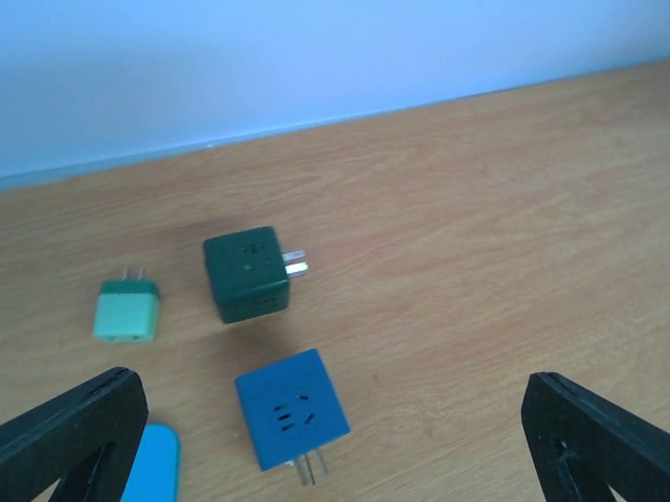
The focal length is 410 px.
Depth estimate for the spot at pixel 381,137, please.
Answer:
Roughly 46.2 cm.
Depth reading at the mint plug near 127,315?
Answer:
Roughly 30.9 cm.
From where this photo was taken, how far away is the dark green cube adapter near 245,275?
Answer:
Roughly 30.2 cm.
